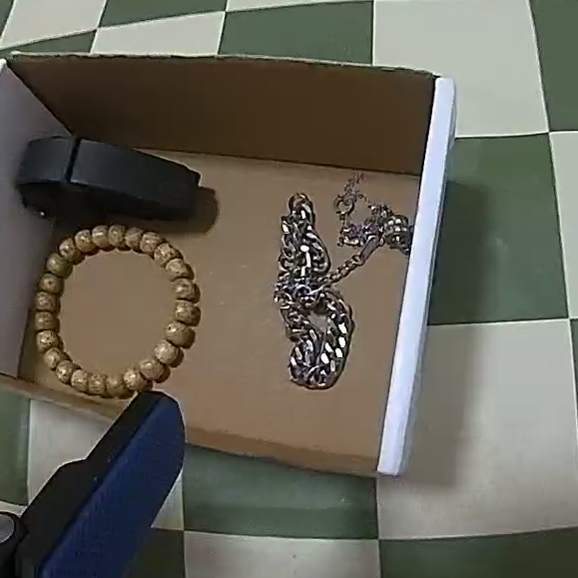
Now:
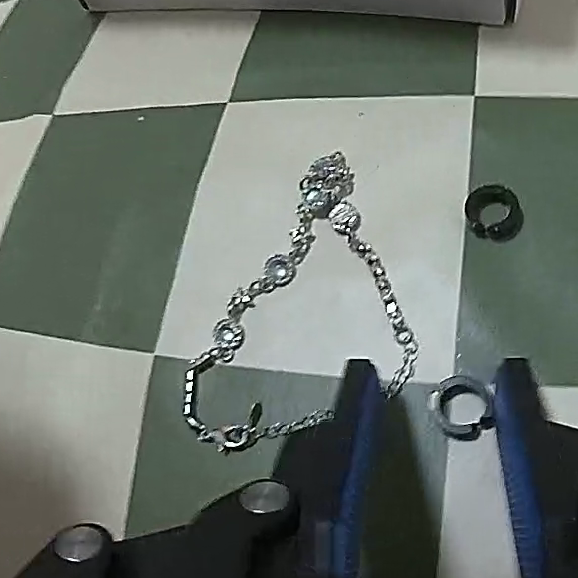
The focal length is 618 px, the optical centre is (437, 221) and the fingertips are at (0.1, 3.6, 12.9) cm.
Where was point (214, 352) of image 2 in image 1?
out of view
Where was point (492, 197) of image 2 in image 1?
out of view
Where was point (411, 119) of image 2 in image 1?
[333, 559]
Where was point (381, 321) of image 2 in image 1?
out of view
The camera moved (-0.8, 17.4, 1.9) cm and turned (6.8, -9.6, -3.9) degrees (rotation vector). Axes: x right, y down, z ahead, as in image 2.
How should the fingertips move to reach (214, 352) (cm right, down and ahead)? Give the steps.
Same point in image 1: out of view, so can't triangulate
Depth ~ 14.1 cm
Right of the camera ~ -5.4 cm
Down from the camera ~ 3.2 cm
Offset = (right, down, depth) - fingertips = (-5.4, 3.2, 14.1) - (0.1, 3.6, 12.9) = (-5.5, -0.4, 1.2) cm
Between the fingers? no
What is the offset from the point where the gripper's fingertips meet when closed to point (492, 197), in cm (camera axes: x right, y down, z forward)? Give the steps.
Same point in image 1: out of view, so can't triangulate
Depth ~ 15.2 cm
Right of the camera = (x - centre x) * depth / focal length = (492 - 437) * 15.2 / 618 = 1.4 cm
Down from the camera = (y - centre y) * depth / focal length = (197 - 221) * 15.2 / 618 = -0.6 cm
Offset = (right, down, depth) - fingertips = (1.4, -0.6, 15.2) - (0.1, 3.6, 12.9) = (1.3, -4.2, 2.3) cm
Between the fingers? no
